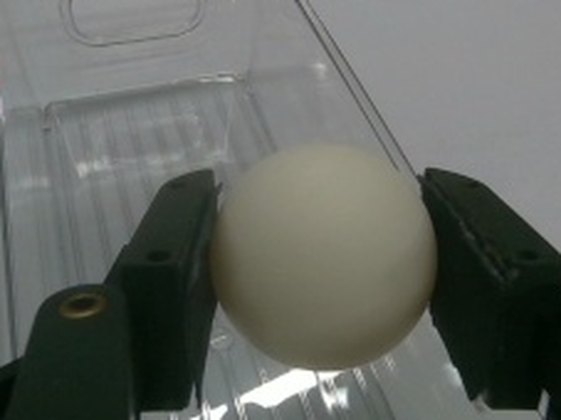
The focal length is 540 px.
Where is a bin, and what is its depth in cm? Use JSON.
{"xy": [114, 117], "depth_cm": 23.7}
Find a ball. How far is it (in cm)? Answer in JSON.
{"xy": [324, 255], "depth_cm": 7.5}
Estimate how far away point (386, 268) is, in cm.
7.5
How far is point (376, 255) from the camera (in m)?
0.074
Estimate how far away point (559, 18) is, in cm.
31.2
